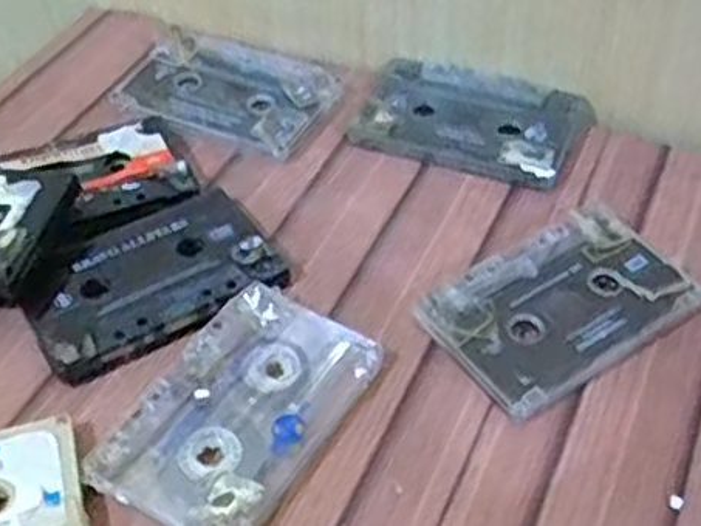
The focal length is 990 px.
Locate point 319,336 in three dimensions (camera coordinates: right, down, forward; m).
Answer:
(-0.012, 0.028, 0.377)

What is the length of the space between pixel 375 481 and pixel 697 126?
0.782 ft

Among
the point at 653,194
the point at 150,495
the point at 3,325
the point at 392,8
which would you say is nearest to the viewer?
the point at 150,495

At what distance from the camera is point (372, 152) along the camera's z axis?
46.4cm

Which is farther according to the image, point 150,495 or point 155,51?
point 155,51

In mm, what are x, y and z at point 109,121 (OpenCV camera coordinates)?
(-118, -69, 485)

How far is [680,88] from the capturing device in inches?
17.89

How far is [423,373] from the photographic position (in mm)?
374

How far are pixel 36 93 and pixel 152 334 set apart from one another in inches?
7.49

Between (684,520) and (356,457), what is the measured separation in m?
0.11

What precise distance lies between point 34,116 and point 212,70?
9.2 cm

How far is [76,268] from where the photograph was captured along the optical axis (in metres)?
0.41

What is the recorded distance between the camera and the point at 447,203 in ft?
1.44

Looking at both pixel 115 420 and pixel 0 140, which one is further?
pixel 0 140

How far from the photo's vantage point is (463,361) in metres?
0.37

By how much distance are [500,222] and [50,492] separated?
21.6cm

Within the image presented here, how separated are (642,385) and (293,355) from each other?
0.429ft

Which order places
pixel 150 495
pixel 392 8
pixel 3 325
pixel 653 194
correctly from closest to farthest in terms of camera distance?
pixel 150 495 → pixel 3 325 → pixel 653 194 → pixel 392 8

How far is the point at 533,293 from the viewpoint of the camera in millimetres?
392

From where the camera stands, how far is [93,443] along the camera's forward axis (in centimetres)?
35.2

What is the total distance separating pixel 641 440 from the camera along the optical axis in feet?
1.15

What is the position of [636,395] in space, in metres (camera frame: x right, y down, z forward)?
(0.105, 0.049, 0.365)

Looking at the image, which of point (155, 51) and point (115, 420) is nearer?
point (115, 420)
